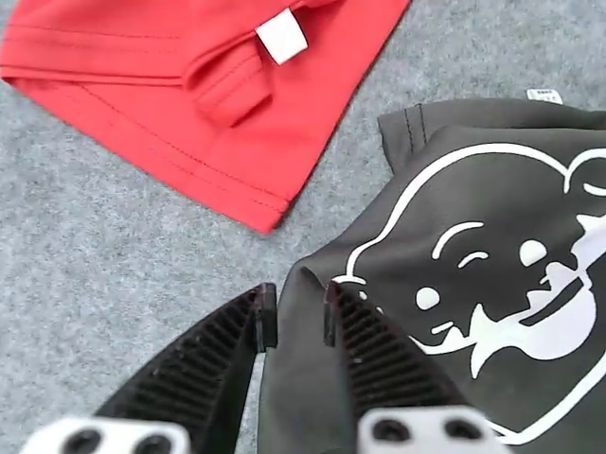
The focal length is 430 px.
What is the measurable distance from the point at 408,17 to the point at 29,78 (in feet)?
0.565

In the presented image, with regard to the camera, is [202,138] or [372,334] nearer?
[372,334]

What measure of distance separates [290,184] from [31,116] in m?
0.125

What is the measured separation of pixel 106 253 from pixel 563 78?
0.733 ft

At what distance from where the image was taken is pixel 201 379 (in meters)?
0.089

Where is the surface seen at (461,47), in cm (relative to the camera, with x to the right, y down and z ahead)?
(7.5, -7.8, 19.3)

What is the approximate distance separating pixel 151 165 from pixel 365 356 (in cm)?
14.2

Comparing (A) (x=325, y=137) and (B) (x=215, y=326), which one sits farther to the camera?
(A) (x=325, y=137)

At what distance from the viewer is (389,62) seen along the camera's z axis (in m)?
0.194

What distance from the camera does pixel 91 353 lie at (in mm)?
209

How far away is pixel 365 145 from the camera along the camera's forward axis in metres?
0.197

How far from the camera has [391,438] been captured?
7.3 cm

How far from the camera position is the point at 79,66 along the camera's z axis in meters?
0.192

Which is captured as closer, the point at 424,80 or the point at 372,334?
the point at 372,334

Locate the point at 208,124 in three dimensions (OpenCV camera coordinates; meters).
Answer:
(-0.038, -0.044, 0.195)

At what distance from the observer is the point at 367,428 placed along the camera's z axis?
73 millimetres

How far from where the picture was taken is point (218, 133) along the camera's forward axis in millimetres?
195

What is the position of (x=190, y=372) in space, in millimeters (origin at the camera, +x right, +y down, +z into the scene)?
(-22, 32, 91)

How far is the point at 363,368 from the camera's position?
9.1cm

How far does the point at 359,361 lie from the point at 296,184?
0.113 metres

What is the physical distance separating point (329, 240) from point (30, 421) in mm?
173
